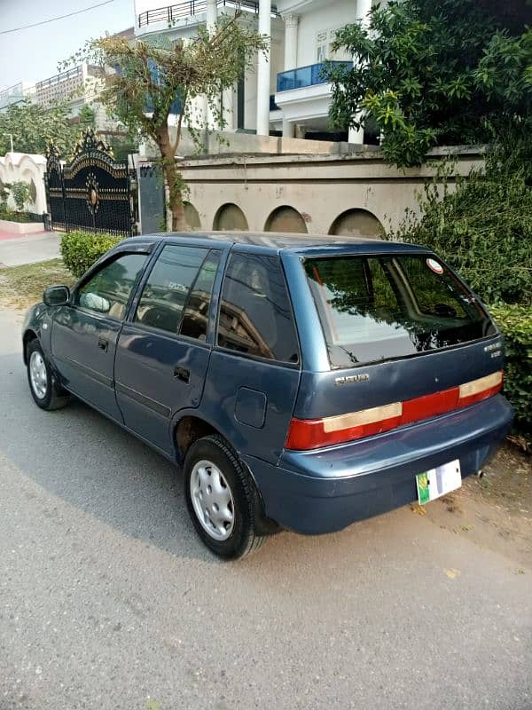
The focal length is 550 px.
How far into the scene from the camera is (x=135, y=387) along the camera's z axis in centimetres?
335

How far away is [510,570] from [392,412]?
1.14 m

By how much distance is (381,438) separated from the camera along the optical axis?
251cm

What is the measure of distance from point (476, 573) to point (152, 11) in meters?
31.5

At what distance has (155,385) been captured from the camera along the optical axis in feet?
10.4

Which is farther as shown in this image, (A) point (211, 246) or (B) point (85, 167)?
(B) point (85, 167)

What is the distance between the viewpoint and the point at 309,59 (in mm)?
23344

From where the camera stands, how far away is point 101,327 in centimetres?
373

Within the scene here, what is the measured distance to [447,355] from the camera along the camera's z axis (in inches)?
107

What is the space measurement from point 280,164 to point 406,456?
759cm

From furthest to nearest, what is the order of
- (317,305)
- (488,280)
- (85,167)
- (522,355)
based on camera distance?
(85,167), (488,280), (522,355), (317,305)

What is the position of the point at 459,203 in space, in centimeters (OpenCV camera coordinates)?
(209, -163, 597)

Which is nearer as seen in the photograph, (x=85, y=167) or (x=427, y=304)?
(x=427, y=304)

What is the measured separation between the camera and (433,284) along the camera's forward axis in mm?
3131

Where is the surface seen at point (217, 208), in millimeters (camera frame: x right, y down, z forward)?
(-954, -2898, 10914)

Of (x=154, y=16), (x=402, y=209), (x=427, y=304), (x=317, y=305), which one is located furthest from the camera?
(x=154, y=16)

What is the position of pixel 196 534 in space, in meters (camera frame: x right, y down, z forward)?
(-0.39, 1.01, 3.10)

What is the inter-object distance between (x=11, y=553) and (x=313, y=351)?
1.94 metres

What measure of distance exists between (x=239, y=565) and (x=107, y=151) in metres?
13.8

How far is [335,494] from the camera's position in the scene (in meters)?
2.32

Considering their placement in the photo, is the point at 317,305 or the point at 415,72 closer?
the point at 317,305

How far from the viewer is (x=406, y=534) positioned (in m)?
3.13

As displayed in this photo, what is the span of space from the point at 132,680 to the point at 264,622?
1.99 ft
